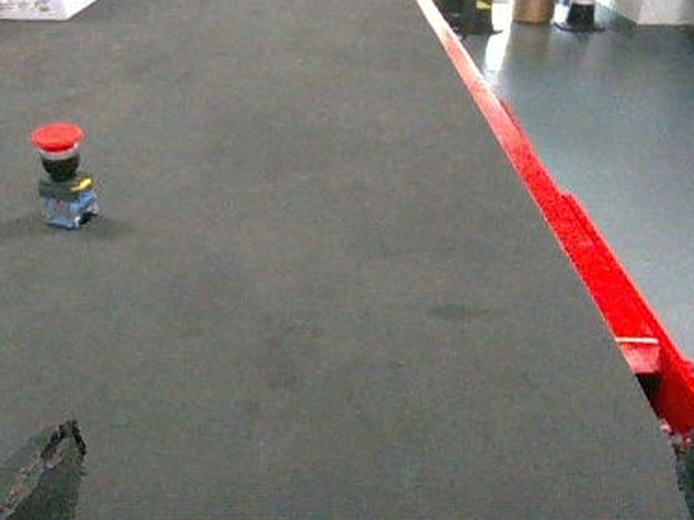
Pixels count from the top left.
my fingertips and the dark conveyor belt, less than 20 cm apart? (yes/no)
no
